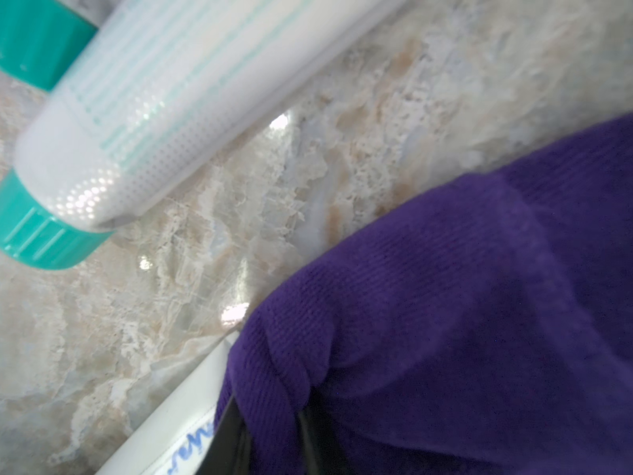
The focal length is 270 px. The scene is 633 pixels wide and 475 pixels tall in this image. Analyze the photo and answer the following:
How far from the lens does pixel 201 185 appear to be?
0.280 ft

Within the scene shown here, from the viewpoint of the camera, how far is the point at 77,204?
0.190ft

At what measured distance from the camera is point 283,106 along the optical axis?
78 mm

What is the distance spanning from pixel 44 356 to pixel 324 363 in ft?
0.444

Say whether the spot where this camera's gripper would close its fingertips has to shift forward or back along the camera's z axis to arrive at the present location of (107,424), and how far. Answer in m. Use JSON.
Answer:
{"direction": "forward", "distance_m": 0.028}

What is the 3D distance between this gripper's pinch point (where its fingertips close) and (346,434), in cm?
2.9

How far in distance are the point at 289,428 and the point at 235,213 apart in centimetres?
6.1

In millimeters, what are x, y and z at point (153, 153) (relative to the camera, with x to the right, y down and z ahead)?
(-38, -18, 58)

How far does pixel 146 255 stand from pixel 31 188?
0.042 metres

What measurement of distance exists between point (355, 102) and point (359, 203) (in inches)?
1.07

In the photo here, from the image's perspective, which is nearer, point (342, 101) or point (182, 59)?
point (182, 59)

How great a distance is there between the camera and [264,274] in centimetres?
9.5

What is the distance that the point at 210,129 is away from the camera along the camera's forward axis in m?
0.060

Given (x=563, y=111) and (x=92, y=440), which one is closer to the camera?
(x=563, y=111)

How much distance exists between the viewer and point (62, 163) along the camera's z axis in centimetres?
5.4

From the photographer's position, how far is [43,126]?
0.173 feet

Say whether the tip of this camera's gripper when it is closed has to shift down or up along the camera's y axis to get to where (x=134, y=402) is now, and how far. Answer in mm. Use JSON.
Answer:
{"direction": "down", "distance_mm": 23}

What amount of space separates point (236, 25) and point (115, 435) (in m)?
0.177

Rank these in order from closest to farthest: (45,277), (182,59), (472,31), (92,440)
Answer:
(182,59), (472,31), (45,277), (92,440)

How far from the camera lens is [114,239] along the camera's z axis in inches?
3.61

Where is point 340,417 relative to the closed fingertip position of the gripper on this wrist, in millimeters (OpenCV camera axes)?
(21, 11, 5)

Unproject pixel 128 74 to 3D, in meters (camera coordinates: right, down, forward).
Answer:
(-0.040, -0.032, 0.051)

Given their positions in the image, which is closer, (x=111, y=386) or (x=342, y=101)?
(x=342, y=101)

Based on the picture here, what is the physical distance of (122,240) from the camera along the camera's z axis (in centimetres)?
9.2

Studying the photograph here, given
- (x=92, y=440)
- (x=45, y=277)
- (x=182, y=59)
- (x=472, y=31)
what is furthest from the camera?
(x=92, y=440)

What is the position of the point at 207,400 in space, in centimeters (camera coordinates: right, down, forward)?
(-4.6, 6.5, 10.8)

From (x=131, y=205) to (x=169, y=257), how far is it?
0.110ft
